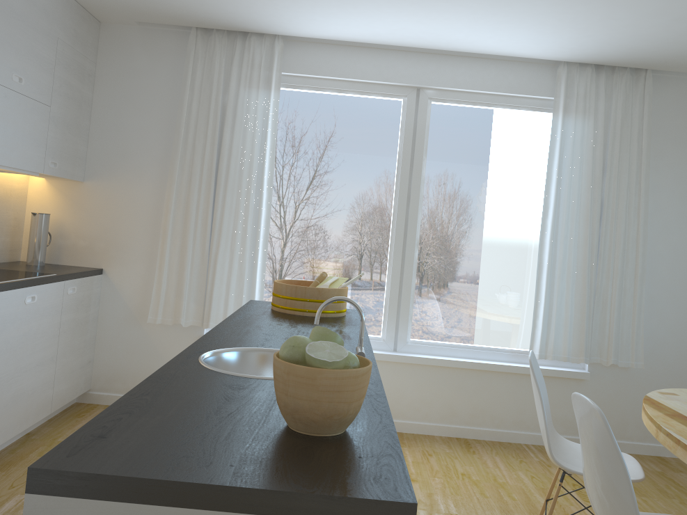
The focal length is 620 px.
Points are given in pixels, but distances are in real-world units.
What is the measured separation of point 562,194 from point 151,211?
2.91 m

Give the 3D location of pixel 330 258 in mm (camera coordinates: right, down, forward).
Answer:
(-96, 6, 4479)

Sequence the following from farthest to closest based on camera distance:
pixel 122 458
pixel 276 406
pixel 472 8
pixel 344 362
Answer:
pixel 472 8, pixel 276 406, pixel 344 362, pixel 122 458

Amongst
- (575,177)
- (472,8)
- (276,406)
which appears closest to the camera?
(276,406)

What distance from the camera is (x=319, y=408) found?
1.20m

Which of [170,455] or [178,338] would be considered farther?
[178,338]

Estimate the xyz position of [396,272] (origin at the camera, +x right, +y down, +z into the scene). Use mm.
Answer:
(381, 106, 4456)

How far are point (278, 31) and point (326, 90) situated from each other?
539 millimetres

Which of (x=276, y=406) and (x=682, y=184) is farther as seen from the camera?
(x=682, y=184)

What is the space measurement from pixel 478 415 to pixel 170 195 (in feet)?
8.72

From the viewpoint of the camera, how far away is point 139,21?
420 cm

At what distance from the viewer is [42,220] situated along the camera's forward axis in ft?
13.6

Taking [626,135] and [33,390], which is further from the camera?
[626,135]

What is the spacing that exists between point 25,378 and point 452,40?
10.8 feet

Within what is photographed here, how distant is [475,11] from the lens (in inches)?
137

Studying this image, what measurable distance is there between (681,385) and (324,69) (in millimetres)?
3387

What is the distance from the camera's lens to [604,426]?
1900 millimetres

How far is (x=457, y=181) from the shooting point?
176 inches

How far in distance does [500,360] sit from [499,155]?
1477mm

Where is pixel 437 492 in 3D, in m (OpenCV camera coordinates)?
(0.51, 1.27, 3.45)

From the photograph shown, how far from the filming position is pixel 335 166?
4455mm

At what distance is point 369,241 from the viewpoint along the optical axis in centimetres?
448

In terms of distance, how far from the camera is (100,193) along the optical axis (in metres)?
4.35
